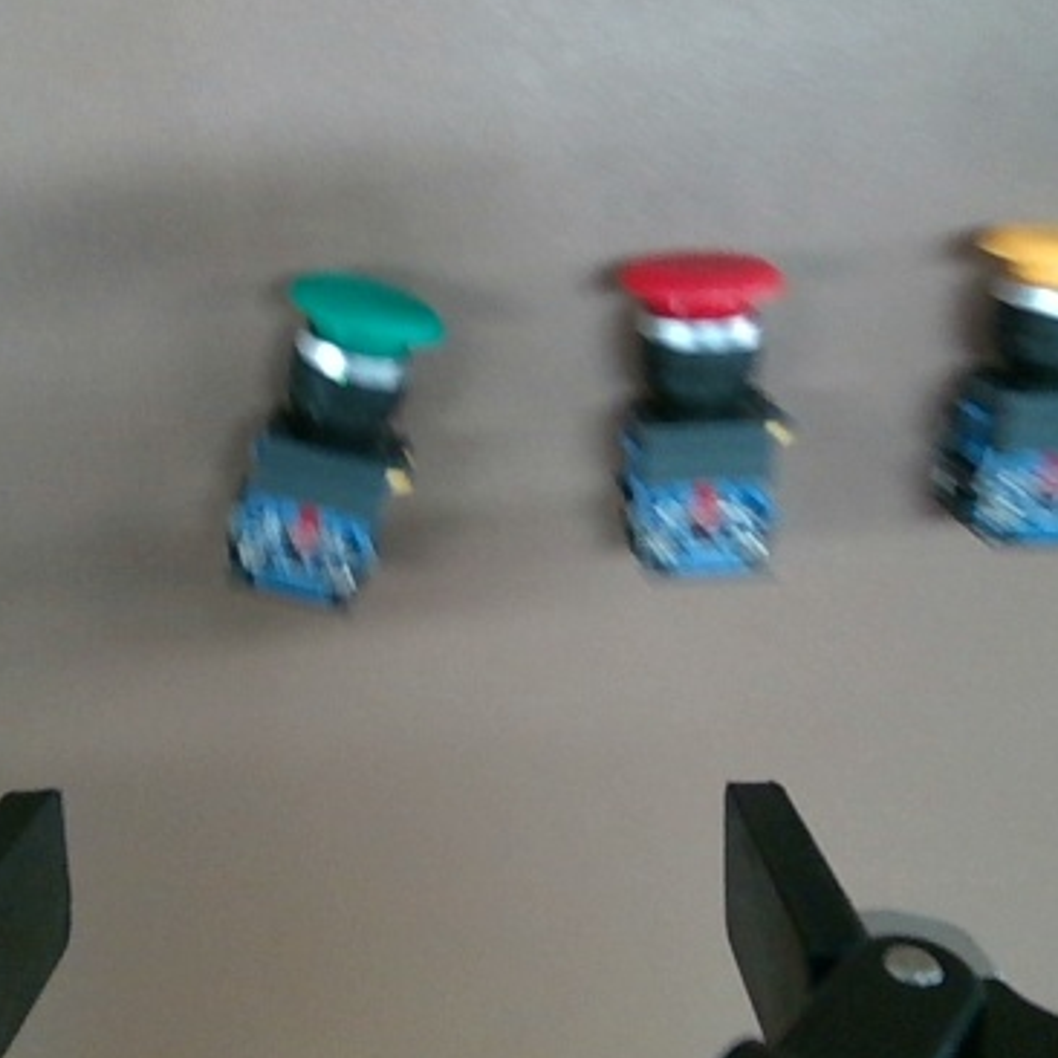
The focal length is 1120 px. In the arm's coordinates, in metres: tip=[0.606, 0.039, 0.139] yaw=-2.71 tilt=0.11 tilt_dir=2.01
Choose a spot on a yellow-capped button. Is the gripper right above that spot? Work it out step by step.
Yellow-capped button: at (1044, 255)
Going straight down, the gripper lands at: (422, 504)
Gap right in the picture ≈ 0.150 m
Gap up in the picture ≈ 0.066 m
Picture right, in the arm's axes = (cos(yaw), sin(yaw)) = (cos(-2.71), sin(-2.71)) = (-0.908, -0.418)
Picture up, in the arm's axes = (-sin(yaw), cos(yaw)) = (0.418, -0.908)
Move = gap right · picture right + gap up · picture up = 0.150 · (-0.908, -0.418) + 0.066 · (0.418, -0.908) = (-0.109, -0.123) m
Goal = tip + move = (0.606, 0.039) + (-0.109, -0.123) = (0.497, -0.084) m
Length of the move = √((-0.109)² + (-0.123)²) = 0.164 m
Lined up (within 0.02 m)? 0.164 ≥ 0.02, so no
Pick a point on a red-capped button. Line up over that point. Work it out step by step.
Red-capped button: at (677, 284)
Going straight down, the gripper lands at: (422, 504)
Gap right in the picture ≈ 0.062 m
Gap up in the picture ≈ 0.061 m
Picture right, in the arm's axes = (cos(yaw), sin(yaw)) = (cos(-2.71), sin(-2.71)) = (-0.908, -0.418)
Picture up, in the arm's axes = (-sin(yaw), cos(yaw)) = (0.418, -0.908)
Move = gap right · picture right + gap up · picture up = 0.062 · (-0.908, -0.418) + 0.061 · (0.418, -0.908) = (-0.031, -0.081) m
Goal = tip + move = (0.606, 0.039) + (-0.031, -0.081) = (0.575, -0.042) m
Length of the move = √((-0.031)² + (-0.081)²) = 0.087 m
Lined up to begin with (within 0.02 m)? 0.087 ≥ 0.02, so no
